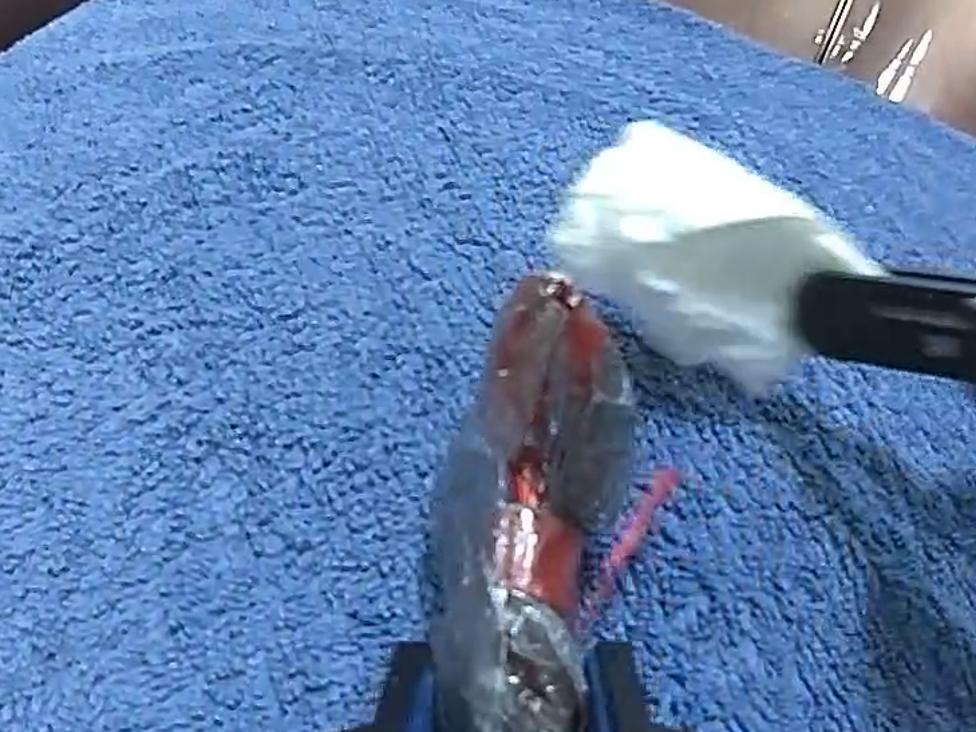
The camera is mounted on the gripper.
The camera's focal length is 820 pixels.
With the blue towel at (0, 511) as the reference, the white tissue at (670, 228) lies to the right in the picture.
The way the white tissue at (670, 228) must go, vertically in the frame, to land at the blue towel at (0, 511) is down.
